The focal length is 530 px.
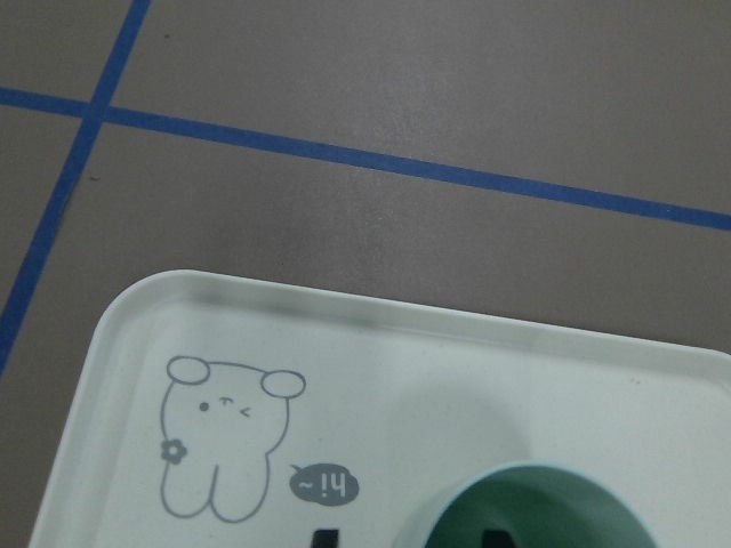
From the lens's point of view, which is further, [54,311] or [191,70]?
[191,70]

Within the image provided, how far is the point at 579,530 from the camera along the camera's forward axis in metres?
0.18

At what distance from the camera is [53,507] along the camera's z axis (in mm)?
204

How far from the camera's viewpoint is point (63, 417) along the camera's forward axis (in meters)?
0.22

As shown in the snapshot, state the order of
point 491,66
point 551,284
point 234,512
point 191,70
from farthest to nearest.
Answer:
1. point 491,66
2. point 191,70
3. point 551,284
4. point 234,512

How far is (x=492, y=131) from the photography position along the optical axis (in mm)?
295

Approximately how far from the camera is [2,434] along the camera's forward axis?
0.22 m

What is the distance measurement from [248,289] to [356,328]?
5.3cm

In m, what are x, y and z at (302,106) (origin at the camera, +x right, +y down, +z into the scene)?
(-0.035, -0.091, 0.288)

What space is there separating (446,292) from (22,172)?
0.709ft

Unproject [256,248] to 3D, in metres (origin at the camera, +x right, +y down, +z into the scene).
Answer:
(-0.053, -0.012, 0.256)

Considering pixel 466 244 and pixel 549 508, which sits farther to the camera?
pixel 466 244

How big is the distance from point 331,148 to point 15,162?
0.16 metres

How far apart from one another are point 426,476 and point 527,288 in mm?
104

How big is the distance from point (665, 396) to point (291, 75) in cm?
25.3

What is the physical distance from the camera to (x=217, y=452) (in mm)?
220

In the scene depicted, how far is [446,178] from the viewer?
0.923 feet

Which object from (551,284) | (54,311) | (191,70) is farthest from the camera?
(191,70)

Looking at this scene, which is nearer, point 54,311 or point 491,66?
point 54,311

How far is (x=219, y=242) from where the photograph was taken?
256mm

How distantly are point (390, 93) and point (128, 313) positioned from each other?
0.592ft

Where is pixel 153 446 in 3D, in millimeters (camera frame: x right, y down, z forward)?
(-88, 73, 218)

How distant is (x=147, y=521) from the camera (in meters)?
0.21
